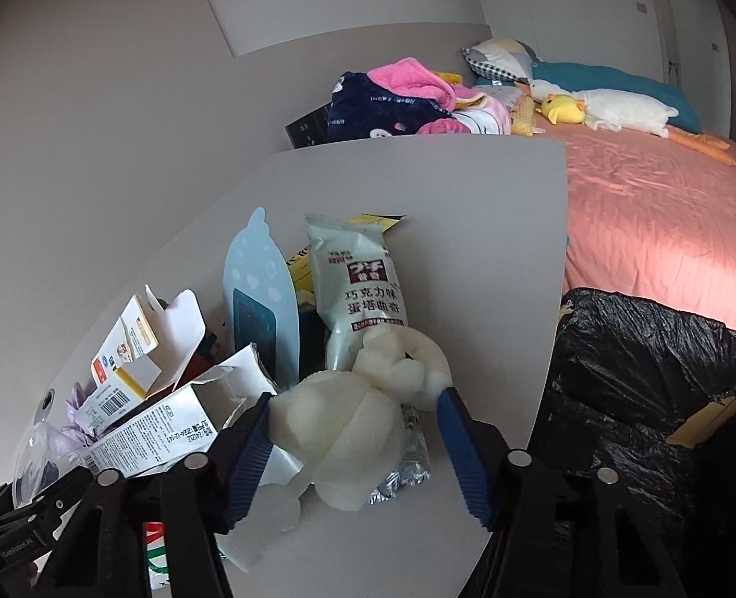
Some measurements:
1. the depth at the point at (445, 147)? (Unit: mm)
349mm
2. the depth at the point at (335, 74)? (Unit: mm)
635mm
3. the depth at the point at (280, 246)? (Unit: mm)
285mm
4. the depth at the point at (412, 120)? (Unit: mm)
521mm
5. the depth at the point at (118, 380)? (Unit: mm)
121mm
6. the depth at the point at (390, 225)? (Unit: mm)
234mm
